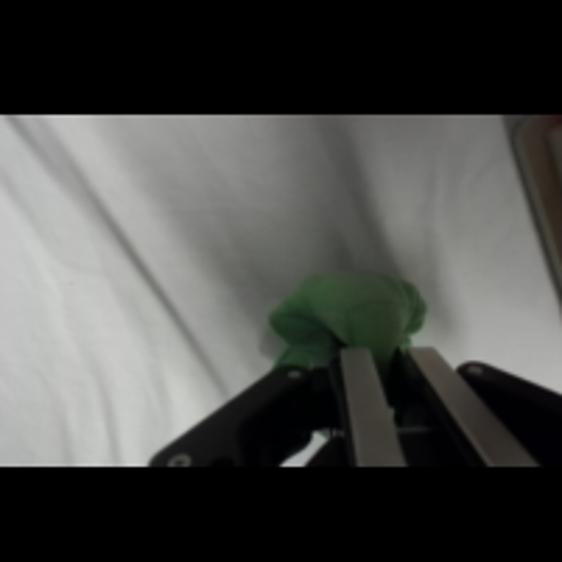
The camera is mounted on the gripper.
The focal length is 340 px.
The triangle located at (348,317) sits 0.134 meters from the camera.
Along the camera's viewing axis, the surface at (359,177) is 0.169 meters out.
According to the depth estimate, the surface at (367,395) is 0.089 meters from the camera.
